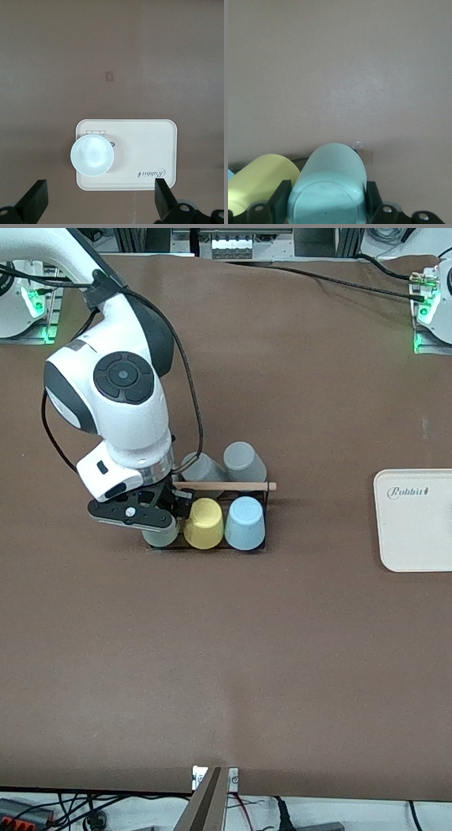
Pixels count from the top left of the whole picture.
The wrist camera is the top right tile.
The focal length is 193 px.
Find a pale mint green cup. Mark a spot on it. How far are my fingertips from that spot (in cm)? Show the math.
Where the fingertips would meet: at (330, 190), depth ≈ 16.4 cm
Pale mint green cup: at (326, 198), depth ≈ 12.8 cm
Ahead = object depth - fingertip depth = 12.8 - 16.4 = -3.6 cm
Right of the fingertips ≈ 0.0 cm
Down from the fingertips ≈ -0.7 cm
Distance = √(ahead² + right² + down²) = √((-3.6)² + 0.0² + (-0.7)²) = 3.7 cm
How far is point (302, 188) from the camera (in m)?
0.130
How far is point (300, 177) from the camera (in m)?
0.139
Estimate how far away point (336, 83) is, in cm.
31.2
